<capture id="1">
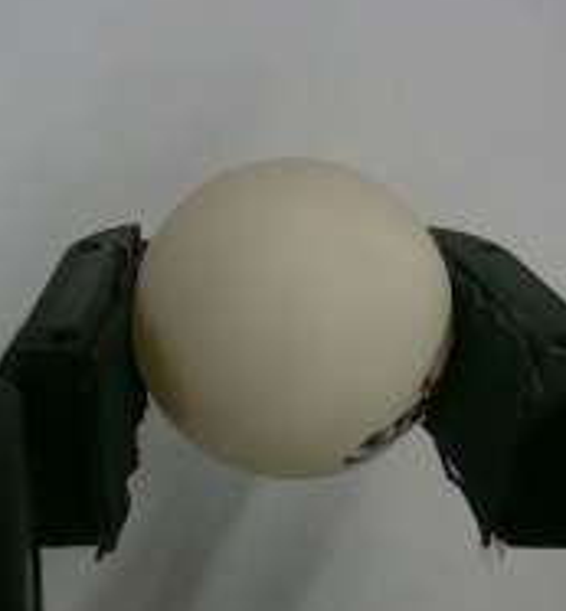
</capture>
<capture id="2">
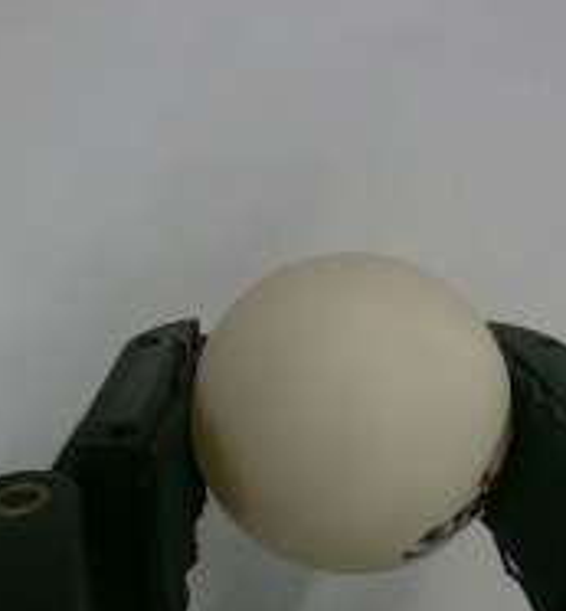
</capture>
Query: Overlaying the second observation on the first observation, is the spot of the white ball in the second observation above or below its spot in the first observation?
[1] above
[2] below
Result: [2] below
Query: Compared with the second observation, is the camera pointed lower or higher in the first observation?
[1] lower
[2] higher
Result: [1] lower
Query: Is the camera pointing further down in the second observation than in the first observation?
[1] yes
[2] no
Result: [2] no
